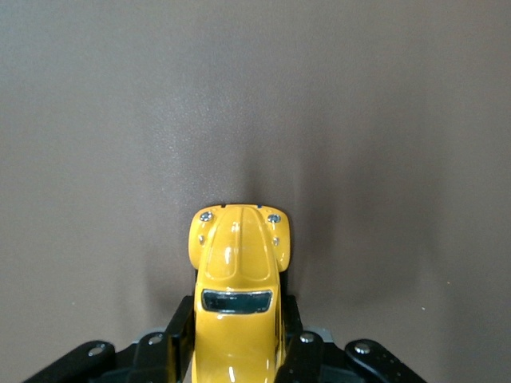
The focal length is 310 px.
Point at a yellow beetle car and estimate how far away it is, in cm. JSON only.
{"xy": [238, 242], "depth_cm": 13.6}
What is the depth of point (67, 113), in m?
0.149
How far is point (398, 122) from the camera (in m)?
0.146
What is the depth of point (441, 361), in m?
0.160
